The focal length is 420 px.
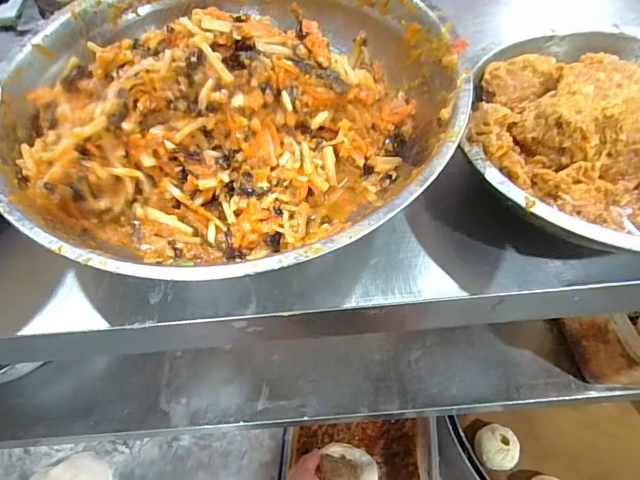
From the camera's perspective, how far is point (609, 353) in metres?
0.414

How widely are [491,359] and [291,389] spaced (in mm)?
224

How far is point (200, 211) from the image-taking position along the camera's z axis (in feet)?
0.795

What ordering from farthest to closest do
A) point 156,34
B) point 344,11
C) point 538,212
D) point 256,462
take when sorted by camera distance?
point 256,462 > point 344,11 > point 156,34 > point 538,212

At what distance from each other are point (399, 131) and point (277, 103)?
75mm

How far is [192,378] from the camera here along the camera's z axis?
18.24 inches

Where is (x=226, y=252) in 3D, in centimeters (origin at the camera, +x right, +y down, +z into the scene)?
(-5.3, 0.7, 23.2)

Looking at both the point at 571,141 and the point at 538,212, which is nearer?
the point at 538,212

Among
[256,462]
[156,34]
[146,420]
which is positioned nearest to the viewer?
[156,34]

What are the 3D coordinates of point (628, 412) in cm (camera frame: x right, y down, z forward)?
(46.2, 26.2, 66.9)

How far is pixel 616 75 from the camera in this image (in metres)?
0.247

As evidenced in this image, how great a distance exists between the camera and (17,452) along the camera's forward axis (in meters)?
0.640

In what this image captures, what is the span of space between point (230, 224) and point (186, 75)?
0.084 meters

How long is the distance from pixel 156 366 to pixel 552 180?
1.390ft

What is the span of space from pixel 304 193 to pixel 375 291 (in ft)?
0.226

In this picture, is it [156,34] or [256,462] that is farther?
[256,462]

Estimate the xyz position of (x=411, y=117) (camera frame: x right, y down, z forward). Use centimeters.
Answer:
(5.4, -7.3, 26.0)

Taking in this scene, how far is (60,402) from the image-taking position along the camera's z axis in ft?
1.499

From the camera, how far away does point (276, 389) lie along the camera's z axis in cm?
46.2

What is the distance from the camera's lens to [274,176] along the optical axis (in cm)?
23.8

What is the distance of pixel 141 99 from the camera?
0.751 feet

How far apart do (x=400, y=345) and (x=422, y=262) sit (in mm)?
273

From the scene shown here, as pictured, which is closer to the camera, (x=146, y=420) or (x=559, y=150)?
(x=559, y=150)
